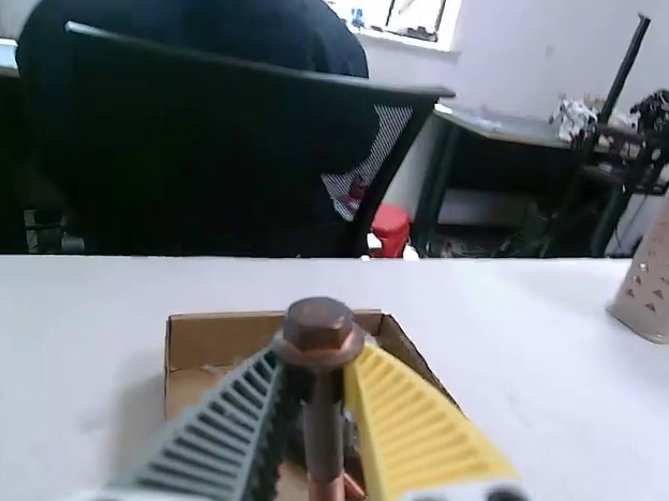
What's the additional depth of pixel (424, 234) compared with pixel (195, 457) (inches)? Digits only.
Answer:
77.9
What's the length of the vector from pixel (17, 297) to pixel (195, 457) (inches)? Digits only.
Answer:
15.2
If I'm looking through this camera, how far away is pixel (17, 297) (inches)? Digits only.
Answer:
15.5
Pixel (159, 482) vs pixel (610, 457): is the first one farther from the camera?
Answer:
no
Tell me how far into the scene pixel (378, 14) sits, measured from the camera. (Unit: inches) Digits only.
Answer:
78.8
